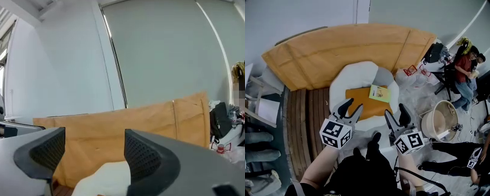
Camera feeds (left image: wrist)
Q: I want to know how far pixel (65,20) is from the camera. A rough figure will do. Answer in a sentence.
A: The distance between the camera and pixel (65,20) comes out to 83 cm.
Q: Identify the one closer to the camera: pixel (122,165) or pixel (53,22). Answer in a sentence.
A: Weighing pixel (122,165) against pixel (53,22) for camera distance, the nearer is pixel (122,165).
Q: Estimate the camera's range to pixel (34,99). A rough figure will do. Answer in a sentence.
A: The distance between the camera and pixel (34,99) comes out to 87 cm.
